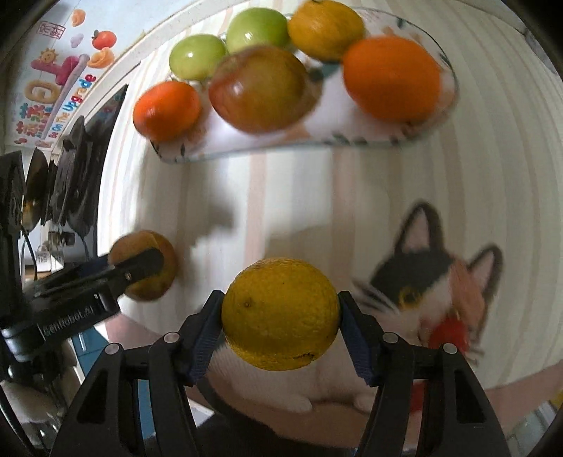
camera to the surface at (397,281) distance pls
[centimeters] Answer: roughly 12.6 centimeters
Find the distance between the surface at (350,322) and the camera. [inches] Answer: roughly 3.5 inches
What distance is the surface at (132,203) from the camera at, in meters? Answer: roughly 0.224 meters
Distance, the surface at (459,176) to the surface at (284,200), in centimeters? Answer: roughly 13.1 centimeters
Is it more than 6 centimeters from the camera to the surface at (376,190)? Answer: yes
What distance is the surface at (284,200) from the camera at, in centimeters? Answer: roughly 15.4 centimeters
